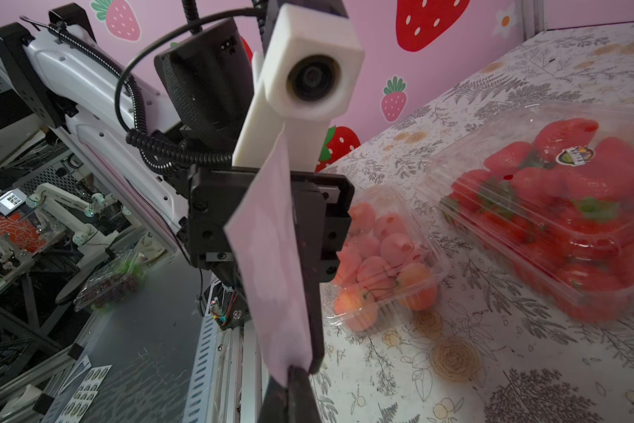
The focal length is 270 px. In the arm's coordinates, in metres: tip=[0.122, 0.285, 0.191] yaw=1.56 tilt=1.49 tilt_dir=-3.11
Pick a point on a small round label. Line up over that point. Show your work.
Small round label: pixel (575, 155)
Where the gripper would land: (288, 388)
Gap right in the picture ≈ 0.215 m
Gap up in the picture ≈ 0.159 m
Picture right, in the arm's axes = (cos(yaw), sin(yaw)) = (cos(1.56), sin(1.56)) = (0.011, 1.000)
Picture up, in the arm's axes = (-sin(yaw), cos(yaw)) = (-1.000, 0.011)
Move = gap right × picture right + gap up × picture up = 0.215 × (0.011, 1.000) + 0.159 × (-1.000, 0.011) = (-0.157, 0.217) m
New position = tip + move = (0.122, 0.285) + (-0.157, 0.217) = (-0.035, 0.502) m
Distance to move = √((-0.157)² + 0.217²) = 0.268 m
Lined up already (within 0.02 m)? 0.268 ≥ 0.02, so no
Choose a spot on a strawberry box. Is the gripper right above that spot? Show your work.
Strawberry box: pixel (556, 186)
Where the gripper would land: (288, 388)
Gap right in the picture ≈ 0.207 m
Gap up in the picture ≈ 0.166 m
Picture right, in the arm's axes = (cos(yaw), sin(yaw)) = (cos(1.56), sin(1.56)) = (0.011, 1.000)
Picture up, in the arm's axes = (-sin(yaw), cos(yaw)) = (-1.000, 0.011)
Move = gap right × picture right + gap up × picture up = 0.207 × (0.011, 1.000) + 0.166 × (-1.000, 0.011) = (-0.164, 0.209) m
New position = tip + move = (0.122, 0.285) + (-0.164, 0.209) = (-0.042, 0.494) m
Distance to move = √((-0.164)² + 0.209²) = 0.266 m
Lined up (within 0.02 m)? 0.266 ≥ 0.02, so no
